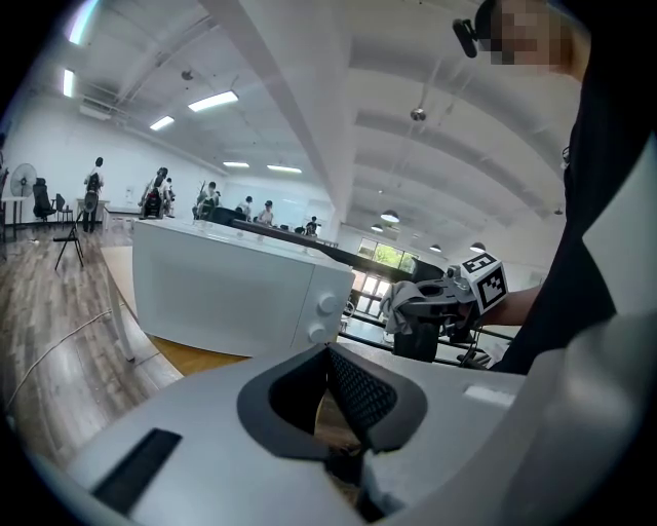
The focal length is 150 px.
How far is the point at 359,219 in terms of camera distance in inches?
209.03

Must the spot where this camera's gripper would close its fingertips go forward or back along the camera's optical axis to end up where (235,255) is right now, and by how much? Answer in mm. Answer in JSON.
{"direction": "forward", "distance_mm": 137}

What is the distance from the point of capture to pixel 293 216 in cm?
476.8

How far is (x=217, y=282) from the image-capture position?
0.244 m

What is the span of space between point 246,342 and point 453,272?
432mm

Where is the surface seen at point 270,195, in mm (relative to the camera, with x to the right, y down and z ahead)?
(-1858, -2246, 4663)

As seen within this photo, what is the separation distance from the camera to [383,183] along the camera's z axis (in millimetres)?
3845

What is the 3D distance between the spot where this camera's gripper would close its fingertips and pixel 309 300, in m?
0.204

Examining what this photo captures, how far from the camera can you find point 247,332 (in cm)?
28.3

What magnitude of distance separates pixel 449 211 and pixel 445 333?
16.797 ft

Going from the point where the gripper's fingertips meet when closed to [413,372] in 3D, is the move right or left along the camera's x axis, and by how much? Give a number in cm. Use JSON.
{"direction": "right", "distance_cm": 3.4}

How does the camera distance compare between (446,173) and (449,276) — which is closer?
(449,276)

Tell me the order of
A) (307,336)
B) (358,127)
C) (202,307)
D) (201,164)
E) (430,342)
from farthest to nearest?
(201,164)
(358,127)
(430,342)
(307,336)
(202,307)

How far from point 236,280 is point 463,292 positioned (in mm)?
391

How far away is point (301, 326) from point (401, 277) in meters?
0.806

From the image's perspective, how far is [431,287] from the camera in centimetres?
26.9

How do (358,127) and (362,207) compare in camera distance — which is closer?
(358,127)

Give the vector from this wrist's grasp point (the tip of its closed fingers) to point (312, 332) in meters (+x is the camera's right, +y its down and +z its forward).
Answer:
(-0.040, 0.092, 0.205)

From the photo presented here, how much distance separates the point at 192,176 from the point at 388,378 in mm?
6518

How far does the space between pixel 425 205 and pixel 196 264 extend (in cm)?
519.0

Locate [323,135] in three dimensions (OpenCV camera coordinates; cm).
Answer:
(-7.8, -281.4, 280.4)

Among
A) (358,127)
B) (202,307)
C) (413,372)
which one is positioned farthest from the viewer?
(358,127)

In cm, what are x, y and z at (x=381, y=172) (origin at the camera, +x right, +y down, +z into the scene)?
(137.7, -236.6, 351.8)

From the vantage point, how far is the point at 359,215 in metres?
5.226

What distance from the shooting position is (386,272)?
97.3cm

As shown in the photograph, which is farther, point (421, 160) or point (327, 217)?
point (327, 217)

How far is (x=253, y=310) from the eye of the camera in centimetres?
27.7
